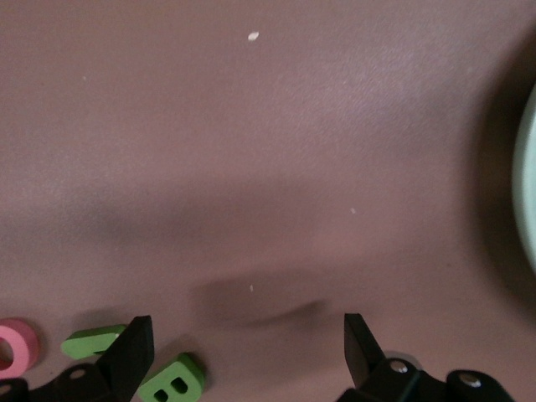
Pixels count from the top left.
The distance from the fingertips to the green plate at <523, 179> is 140 mm.
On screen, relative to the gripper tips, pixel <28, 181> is higher.
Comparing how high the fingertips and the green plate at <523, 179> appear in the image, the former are lower.
